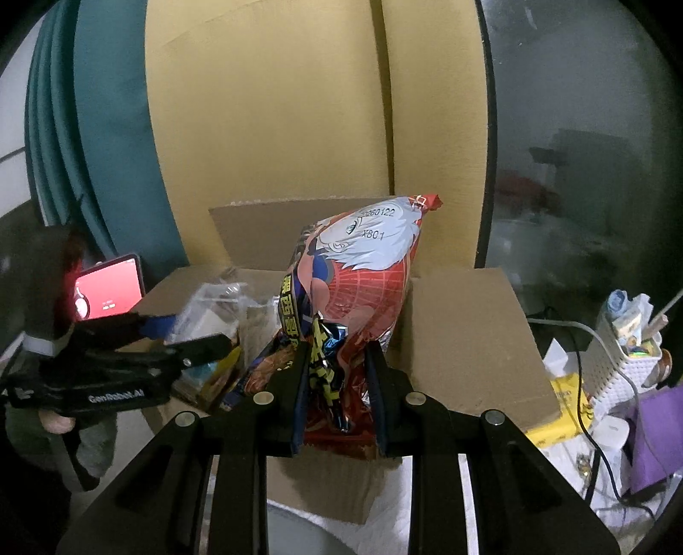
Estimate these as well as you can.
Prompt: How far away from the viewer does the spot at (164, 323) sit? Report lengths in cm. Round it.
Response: About 19 centimeters.

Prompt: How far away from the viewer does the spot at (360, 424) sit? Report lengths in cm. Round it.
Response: About 10 centimeters.

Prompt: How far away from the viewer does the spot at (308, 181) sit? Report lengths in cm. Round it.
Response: About 28 centimeters.

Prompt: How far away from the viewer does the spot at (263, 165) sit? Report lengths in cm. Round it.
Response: About 28 centimeters.

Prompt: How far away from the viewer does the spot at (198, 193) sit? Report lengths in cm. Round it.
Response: About 31 centimeters.

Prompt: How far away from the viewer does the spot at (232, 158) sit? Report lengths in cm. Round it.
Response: About 28 centimeters.

